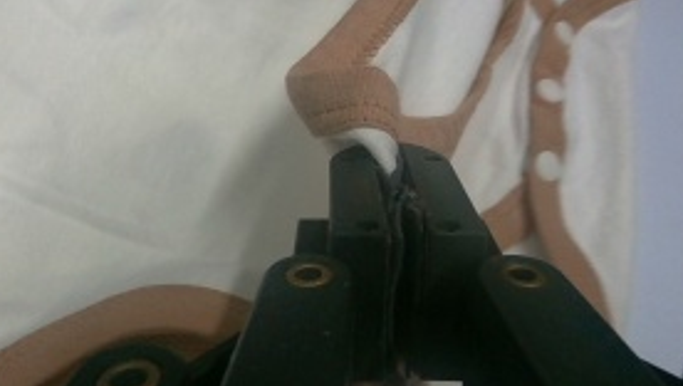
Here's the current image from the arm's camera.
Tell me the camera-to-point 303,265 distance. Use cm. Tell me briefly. Roughly 7.5 cm from the viewpoint.
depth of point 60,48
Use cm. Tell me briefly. It's 15.7 cm away.
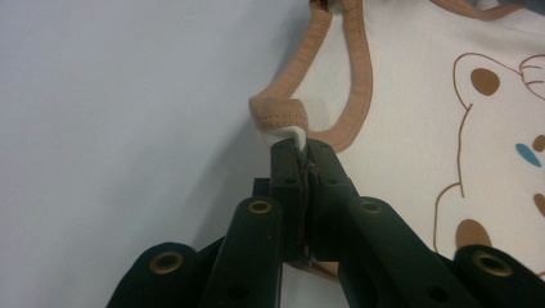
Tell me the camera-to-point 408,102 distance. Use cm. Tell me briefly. Roughly 18.3 cm from the viewpoint.
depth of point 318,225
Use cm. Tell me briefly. It's 8.1 cm away.
